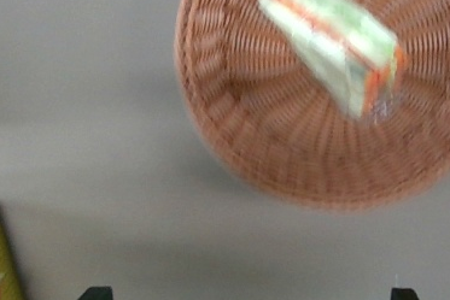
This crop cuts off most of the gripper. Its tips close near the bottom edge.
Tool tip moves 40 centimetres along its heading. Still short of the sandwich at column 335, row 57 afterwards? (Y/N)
N
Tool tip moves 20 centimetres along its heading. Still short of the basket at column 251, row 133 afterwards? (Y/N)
Y
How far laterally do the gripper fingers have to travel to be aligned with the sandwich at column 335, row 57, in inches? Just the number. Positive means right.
+1.9
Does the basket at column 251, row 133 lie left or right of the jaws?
left
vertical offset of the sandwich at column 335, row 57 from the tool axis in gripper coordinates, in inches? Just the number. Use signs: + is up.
+3.4
